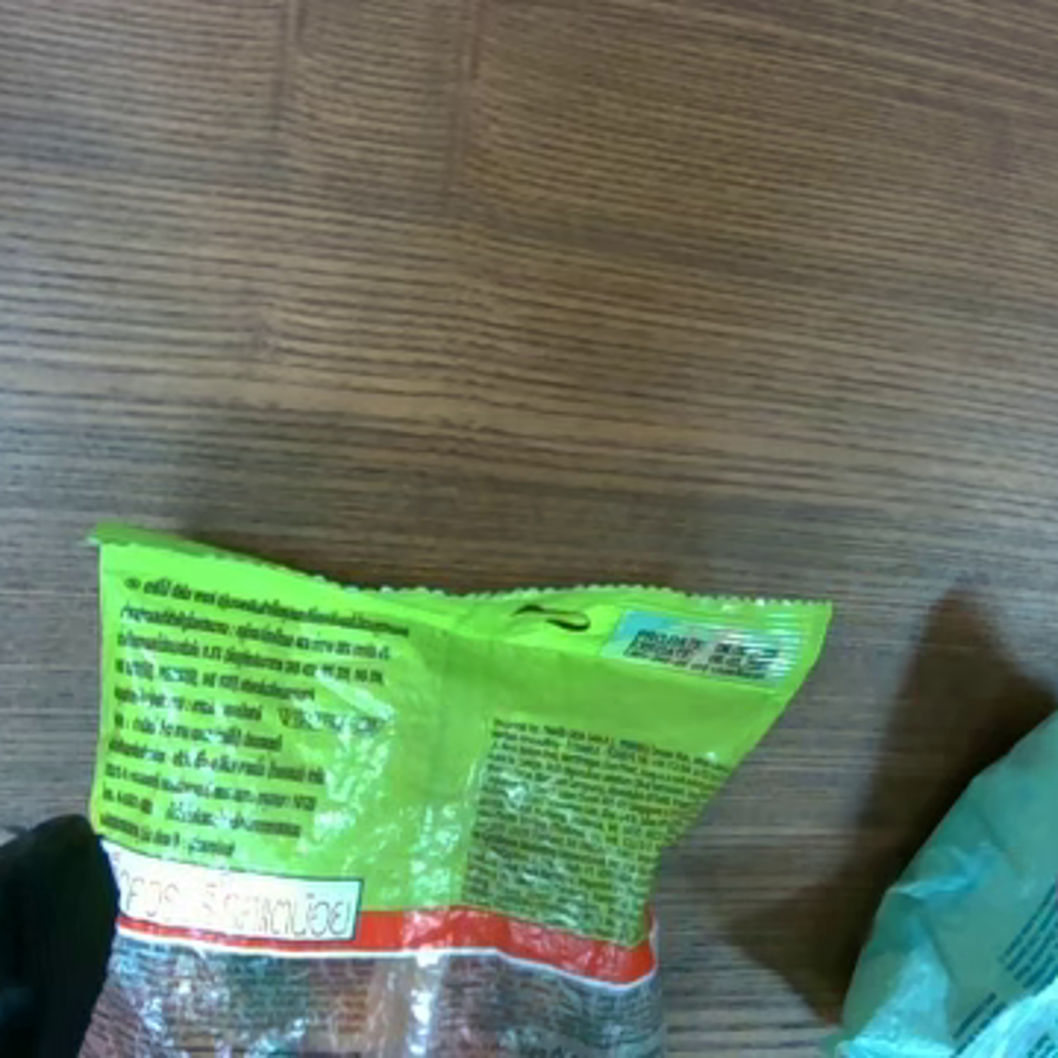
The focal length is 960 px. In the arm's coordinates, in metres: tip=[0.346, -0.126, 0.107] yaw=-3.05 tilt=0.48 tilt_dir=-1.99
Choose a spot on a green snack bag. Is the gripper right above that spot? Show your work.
Green snack bag: at (448, 739)
Spot straight below the gripper: (471, 687)
Offset right in the image ~ -0.004 m
Offset up in the image ~ -0.010 m
Image right, in the arm's axes = (cos(yaw), sin(yaw)) = (cos(-3.05), sin(-3.05)) = (-0.996, -0.091)
Image up, in the arm's axes = (-sin(yaw), cos(yaw)) = (0.091, -0.996)
Move = offset right * image right + offset up * image up = -0.004 * (-0.996, -0.091) + (-0.010) * (0.091, -0.996) = (0.003, 0.010) m
New position = tip + move = (0.346, -0.126) + (0.003, 0.010) = (0.349, -0.116) m
Length of the move = sqrt(0.003**2 + 0.010**2) = 0.010 m
Lined up (within 0.02 m)? 0.010 < 0.02, so yes
